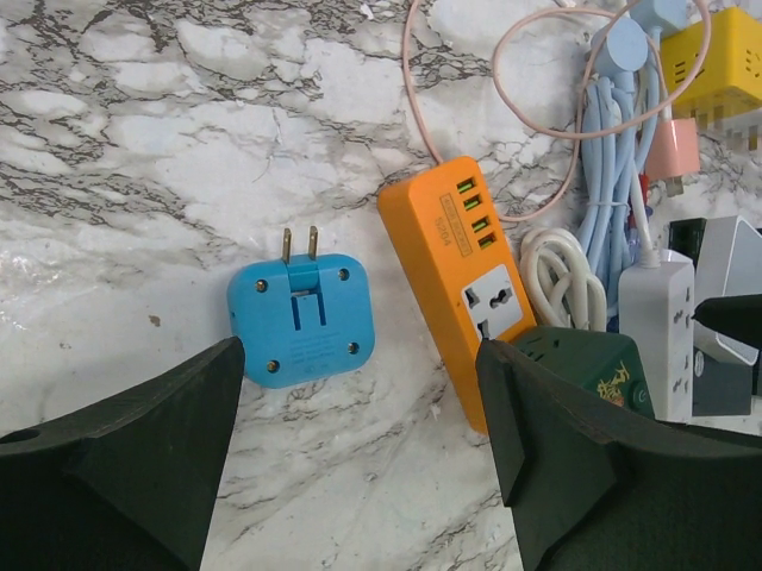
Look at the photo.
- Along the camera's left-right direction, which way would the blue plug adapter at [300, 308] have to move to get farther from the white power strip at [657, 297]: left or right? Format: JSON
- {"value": "left"}
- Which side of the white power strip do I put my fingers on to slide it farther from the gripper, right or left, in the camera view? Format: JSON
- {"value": "left"}
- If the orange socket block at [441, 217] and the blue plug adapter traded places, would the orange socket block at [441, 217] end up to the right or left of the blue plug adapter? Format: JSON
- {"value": "left"}
